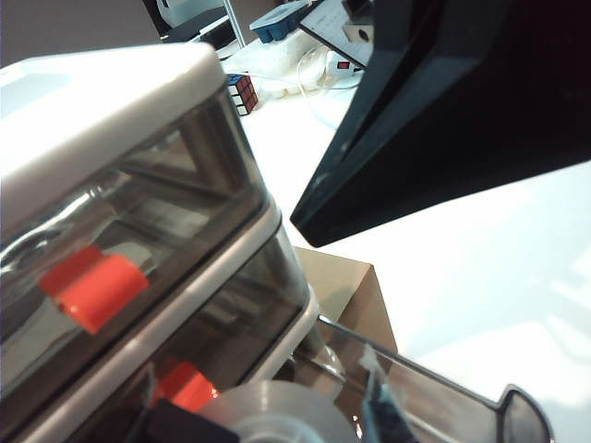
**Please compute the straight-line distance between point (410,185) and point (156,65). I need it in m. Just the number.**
0.076

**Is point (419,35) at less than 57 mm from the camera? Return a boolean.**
false

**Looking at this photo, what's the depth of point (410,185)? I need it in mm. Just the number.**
110

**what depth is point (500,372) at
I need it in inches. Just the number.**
10.7

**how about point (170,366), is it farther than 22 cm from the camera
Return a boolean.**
false

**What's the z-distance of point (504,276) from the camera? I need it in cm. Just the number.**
32.8

